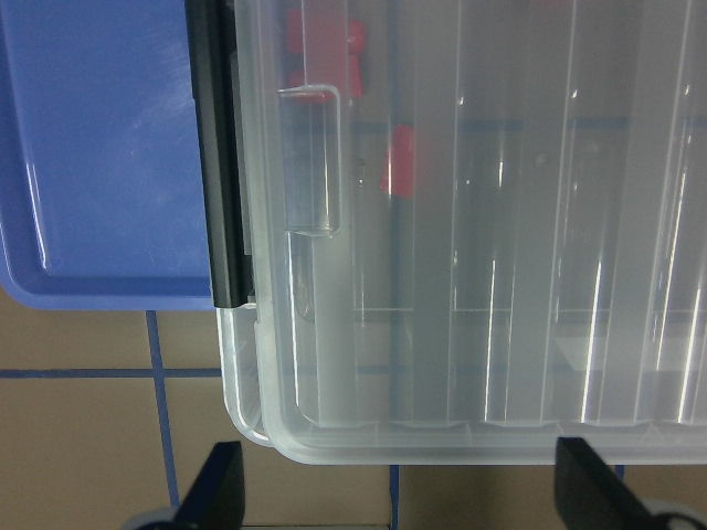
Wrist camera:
Q: What is the distance between the surface at x=92, y=317 and the surface at x=191, y=40, measured point to point? [cm]
A: 33.6
Q: What's the depth to the surface at x=92, y=317? [cm]
A: 50.8
Q: Please report the distance between the lens and the surface at x=155, y=491. [cm]
A: 56.1
Q: In this picture, how far from the camera is the surface at x=191, y=40? [cm]
A: 27.8
Q: Give the depth of the surface at x=472, y=497 relative to the camera. [cm]
A: 55.6
